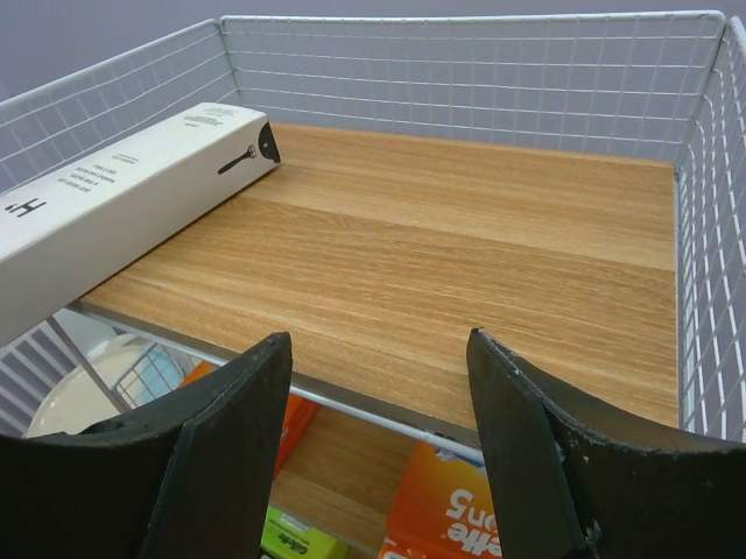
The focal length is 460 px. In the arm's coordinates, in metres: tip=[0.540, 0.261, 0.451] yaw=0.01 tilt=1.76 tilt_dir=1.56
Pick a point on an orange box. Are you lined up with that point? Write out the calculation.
Orange box: pixel (441, 517)
Spot straight below the gripper: (382, 368)
Gap right in the picture ≈ 0.016 m
Gap up in the picture ≈ 0.010 m (as if seen from straight overhead; perspective puts the point's pixel below the landing spot)
Picture right, in the arm's axes = (cos(yaw), sin(yaw)) = (cos(0.01), sin(0.01)) = (1.000, 0.010)
Picture up, in the arm's axes = (-sin(yaw), cos(yaw)) = (-0.010, 1.000)
Move = gap right * picture right + gap up * picture up = 0.016 * (1.000, 0.010) + 0.010 * (-0.010, 1.000) = (0.016, 0.010) m
New position = tip + move = (0.540, 0.261) + (0.016, 0.010) = (0.556, 0.271) m
Length of the move = sqrt(0.016^2 + 0.010^2) = 0.019 m
Lined up (within 0.02 m)? 0.019 < 0.02, so yes
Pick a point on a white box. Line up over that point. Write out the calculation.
White box: pixel (76, 224)
Spot straight below the gripper: (382, 368)
Gap right in the picture ≈ -0.123 m
Gap up in the picture ≈ 0.058 m
Picture right, in the arm's axes = (cos(yaw), sin(yaw)) = (cos(0.01), sin(0.01)) = (1.000, 0.010)
Picture up, in the arm's axes = (-sin(yaw), cos(yaw)) = (-0.010, 1.000)
Move = gap right * picture right + gap up * picture up = -0.123 * (1.000, 0.010) + 0.058 * (-0.010, 1.000) = (-0.124, 0.057) m
New position = tip + move = (0.540, 0.261) + (-0.124, 0.057) = (0.416, 0.318) m
Length of the move = sqrt((-0.124)^2 + 0.057^2) = 0.136 m
Lined up to begin with (within 0.02 m)? 0.136 >= 0.02, so no
